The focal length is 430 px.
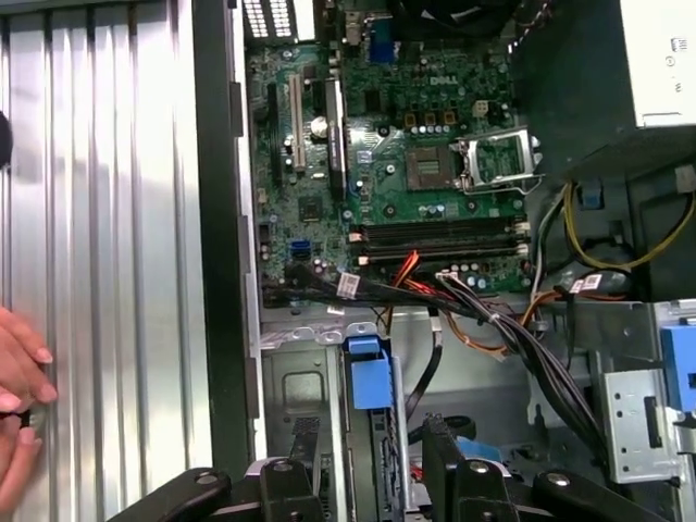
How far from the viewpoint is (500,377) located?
401 mm

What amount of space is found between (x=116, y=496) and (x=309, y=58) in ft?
1.424

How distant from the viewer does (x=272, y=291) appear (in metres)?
0.351

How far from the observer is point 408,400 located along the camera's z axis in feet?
1.162

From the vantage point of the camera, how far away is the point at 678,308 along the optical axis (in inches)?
9.59

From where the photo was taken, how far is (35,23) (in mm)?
412

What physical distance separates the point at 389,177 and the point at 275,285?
142 mm

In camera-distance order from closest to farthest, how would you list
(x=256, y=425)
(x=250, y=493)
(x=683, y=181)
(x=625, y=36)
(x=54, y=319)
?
(x=250, y=493)
(x=256, y=425)
(x=625, y=36)
(x=683, y=181)
(x=54, y=319)

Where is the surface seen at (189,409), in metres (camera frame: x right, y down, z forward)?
(-0.141, 0.130, 0.387)

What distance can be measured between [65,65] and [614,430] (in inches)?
21.05

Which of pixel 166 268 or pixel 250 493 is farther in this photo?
pixel 166 268

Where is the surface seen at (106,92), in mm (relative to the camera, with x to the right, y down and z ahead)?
(-230, -165, 409)

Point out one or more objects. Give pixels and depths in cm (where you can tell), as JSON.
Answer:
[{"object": "cage wall", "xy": [296, 381], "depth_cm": 39.0}, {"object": "loose black cable", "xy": [432, 370]}, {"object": "disk", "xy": [368, 374], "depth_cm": 24.1}]

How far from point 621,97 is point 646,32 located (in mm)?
42

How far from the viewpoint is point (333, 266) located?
0.385 m

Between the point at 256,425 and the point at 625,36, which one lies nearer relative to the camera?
the point at 256,425

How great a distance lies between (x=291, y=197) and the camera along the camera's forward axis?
389 millimetres

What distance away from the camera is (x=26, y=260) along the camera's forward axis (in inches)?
15.47
